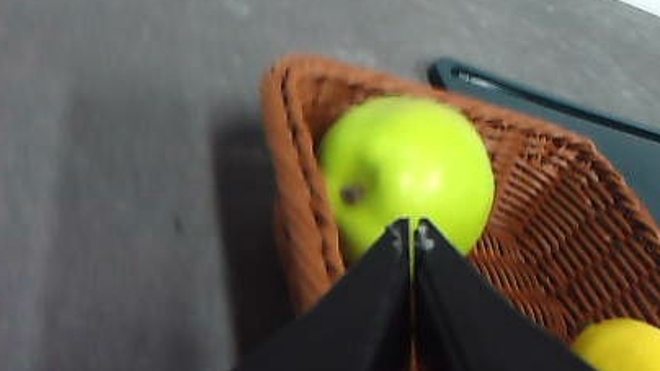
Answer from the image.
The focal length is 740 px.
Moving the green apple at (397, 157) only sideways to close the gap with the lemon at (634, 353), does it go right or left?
Right.
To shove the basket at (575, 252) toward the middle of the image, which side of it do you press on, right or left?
Right.
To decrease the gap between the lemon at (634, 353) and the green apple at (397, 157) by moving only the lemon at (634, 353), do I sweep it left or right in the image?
Left.
